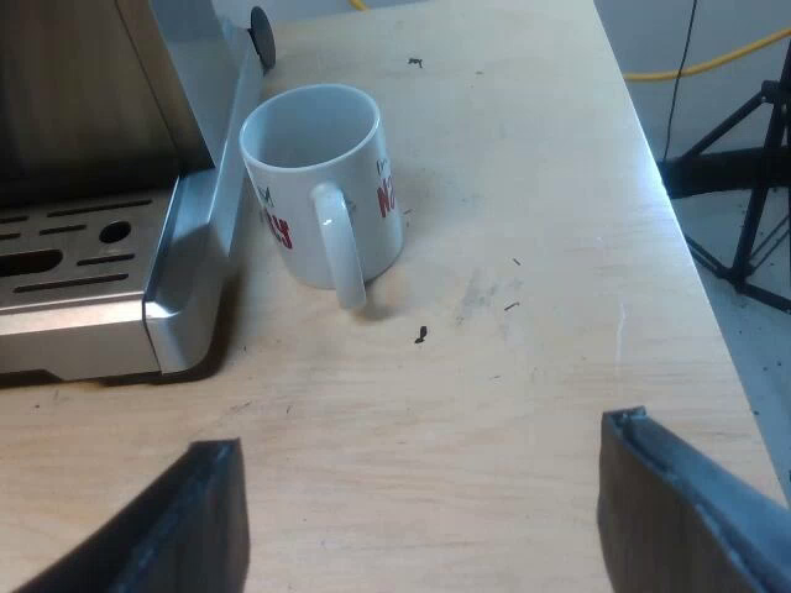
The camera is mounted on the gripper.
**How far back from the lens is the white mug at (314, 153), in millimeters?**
472 millimeters

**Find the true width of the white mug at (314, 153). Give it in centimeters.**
7.4 centimeters

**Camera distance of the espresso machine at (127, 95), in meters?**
0.444 meters

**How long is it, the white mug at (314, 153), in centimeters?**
13.7 centimeters

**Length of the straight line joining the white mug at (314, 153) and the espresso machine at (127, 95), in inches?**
4.4 inches

